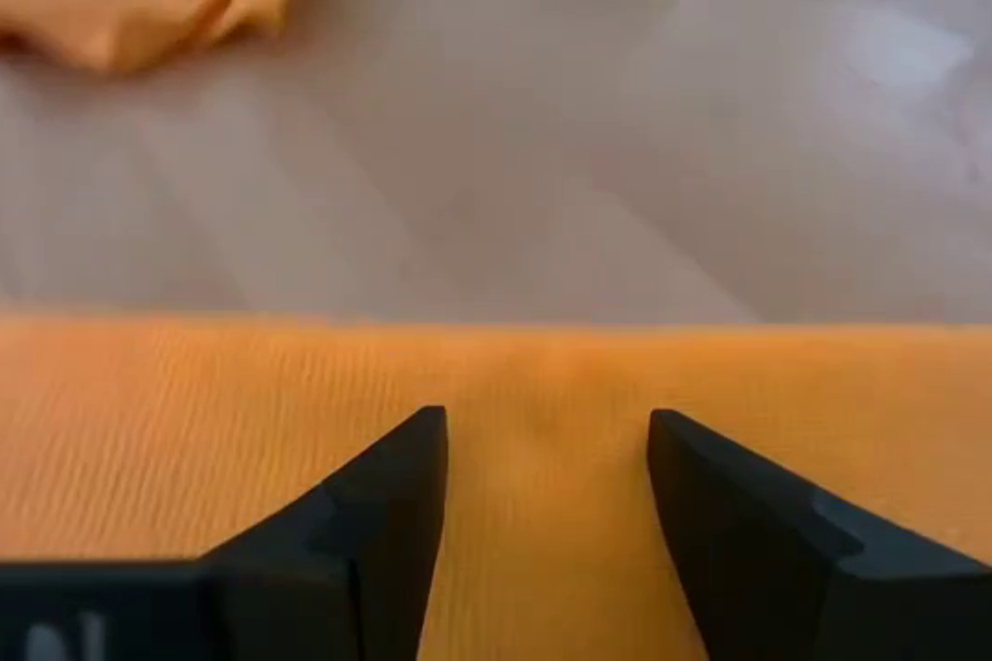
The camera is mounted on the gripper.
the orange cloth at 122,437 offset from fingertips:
8.4 centimetres to the left; 0.4 centimetres down; 0.4 centimetres forward.
